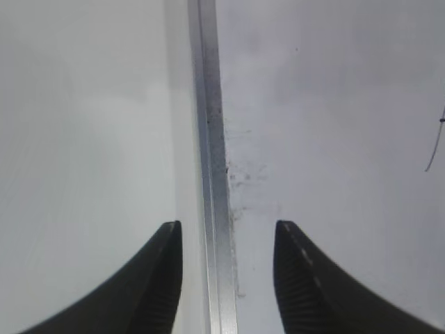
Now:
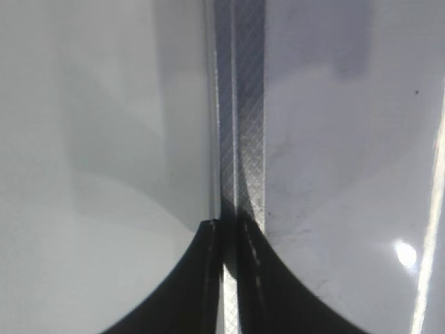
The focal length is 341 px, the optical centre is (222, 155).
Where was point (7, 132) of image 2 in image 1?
[90, 75]
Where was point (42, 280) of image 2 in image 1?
[95, 165]
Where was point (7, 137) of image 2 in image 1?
[89, 77]
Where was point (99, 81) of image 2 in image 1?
[139, 50]
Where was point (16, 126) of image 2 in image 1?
[94, 71]
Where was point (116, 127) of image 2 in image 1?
[146, 74]
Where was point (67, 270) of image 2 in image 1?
[111, 160]
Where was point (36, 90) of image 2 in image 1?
[107, 54]
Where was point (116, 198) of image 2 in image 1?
[143, 116]
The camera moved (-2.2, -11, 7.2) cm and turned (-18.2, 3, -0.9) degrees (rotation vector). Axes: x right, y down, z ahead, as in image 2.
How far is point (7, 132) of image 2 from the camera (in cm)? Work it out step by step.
Same point in image 1: (90, 75)
Lens distortion: small
With the camera's turn undone = (90, 75) rotated by (18.2, -3, 0.9) degrees = (50, -60)
Shift in y = -60 - 132 = -192 px
Pixels from centre = -60 - 155 = -215 px
Depth = (focal length * move down - pixels from centre * move ahead) / shift = (341 * (-11) - (-215) * 7.2) / (-192) = (-3751 - (-1548)) / (-192) = -2203 / (-192) = 11.5 cm
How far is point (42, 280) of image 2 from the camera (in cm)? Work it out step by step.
Same point in image 1: (95, 165)
Lens distortion: small
With the camera's turn undone = (95, 165) rotated by (18.2, -3, 0.9) degrees = (69, 50)
Shift in y = 50 - 280 = -230 px
Pixels from centre = 50 - 155 = -105 px
Depth = (focal length * move down - pixels from centre * move ahead) / shift = (341 * (-11) - (-105) * 7.2) / (-230) = (-3751 - (-756)) / (-230) = -2995 / (-230) = 13.0 cm
